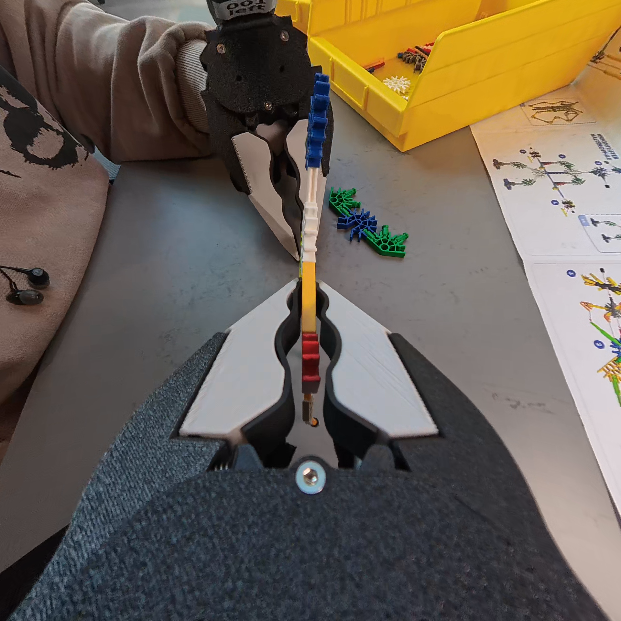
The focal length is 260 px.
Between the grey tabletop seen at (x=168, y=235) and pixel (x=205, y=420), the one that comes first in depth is pixel (x=205, y=420).
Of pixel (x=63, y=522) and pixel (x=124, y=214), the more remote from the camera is pixel (x=124, y=214).
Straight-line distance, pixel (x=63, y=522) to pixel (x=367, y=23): 0.584 metres.
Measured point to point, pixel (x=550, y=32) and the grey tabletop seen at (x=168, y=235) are 0.417 metres apart.
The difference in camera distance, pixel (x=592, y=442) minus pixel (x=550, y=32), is -0.083 metres.
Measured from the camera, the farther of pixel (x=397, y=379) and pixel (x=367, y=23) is pixel (x=367, y=23).
